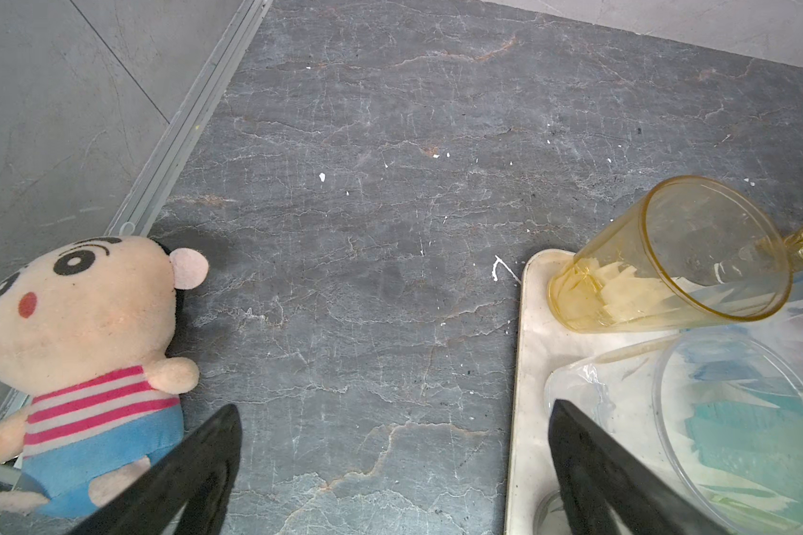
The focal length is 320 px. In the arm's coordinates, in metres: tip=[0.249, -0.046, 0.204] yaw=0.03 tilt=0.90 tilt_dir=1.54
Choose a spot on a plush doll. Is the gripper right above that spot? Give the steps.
Plush doll: at (70, 333)
Spot straight below the gripper: (382, 410)
Offset right in the picture ≈ -0.197 m
Offset up in the picture ≈ 0.043 m
Picture right, in the arm's axes = (cos(yaw), sin(yaw)) = (cos(0.03), sin(0.03)) = (1.000, 0.030)
Picture up, in the arm's axes = (-sin(yaw), cos(yaw)) = (-0.030, 1.000)
Move = offset right × picture right + offset up × picture up = -0.197 × (1.000, 0.030) + 0.043 × (-0.030, 1.000) = (-0.198, 0.037) m
Goal = tip + move = (0.249, -0.046) + (-0.198, 0.037) = (0.051, -0.009) m
Length of the move = √((-0.198)² + 0.037²) = 0.201 m
Lined up (within 0.02 m)? 0.201 ≥ 0.02, so no
